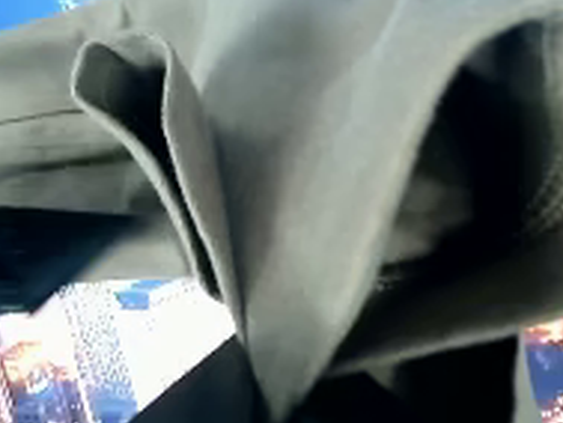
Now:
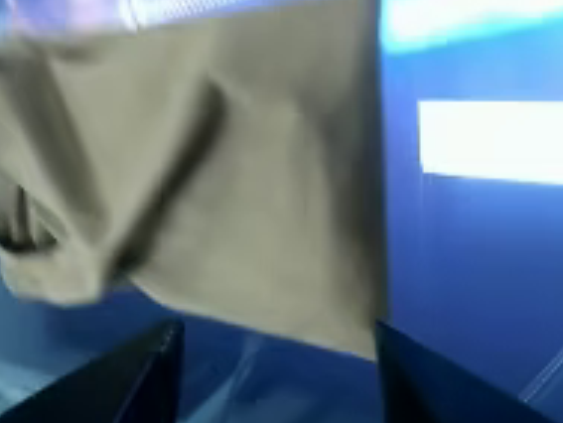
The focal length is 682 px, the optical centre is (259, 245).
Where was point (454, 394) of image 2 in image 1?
on the gripper
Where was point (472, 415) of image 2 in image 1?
on the gripper
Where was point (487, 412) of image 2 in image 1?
on the gripper
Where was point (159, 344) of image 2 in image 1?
on the gripper
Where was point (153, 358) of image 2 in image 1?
on the gripper
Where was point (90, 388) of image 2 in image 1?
on the gripper
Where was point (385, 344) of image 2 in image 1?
on the gripper
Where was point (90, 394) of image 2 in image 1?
on the gripper
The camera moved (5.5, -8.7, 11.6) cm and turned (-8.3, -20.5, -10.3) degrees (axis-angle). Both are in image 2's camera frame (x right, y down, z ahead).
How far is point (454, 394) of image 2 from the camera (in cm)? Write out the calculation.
Match in image 1: it moves with the camera, so can't triangulate
Depth ~ 15.1 cm
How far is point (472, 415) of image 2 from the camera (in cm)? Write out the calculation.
Match in image 1: it moves with the camera, so can't triangulate
Depth ~ 14.0 cm
